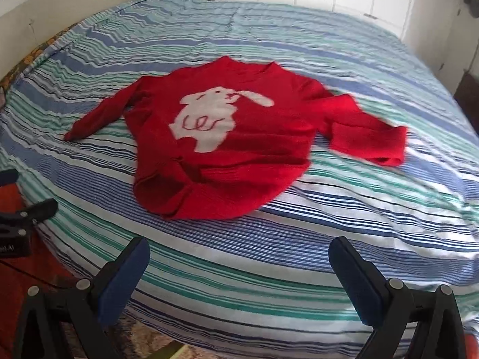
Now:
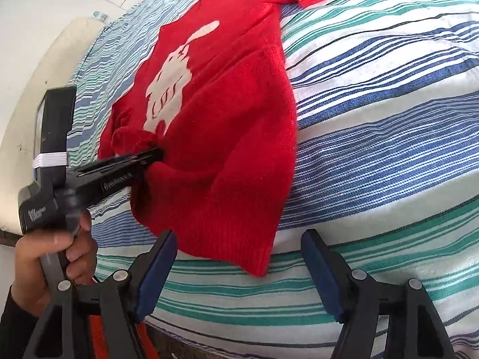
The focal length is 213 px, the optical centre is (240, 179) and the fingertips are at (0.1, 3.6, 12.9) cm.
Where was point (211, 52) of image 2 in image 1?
[256, 124]
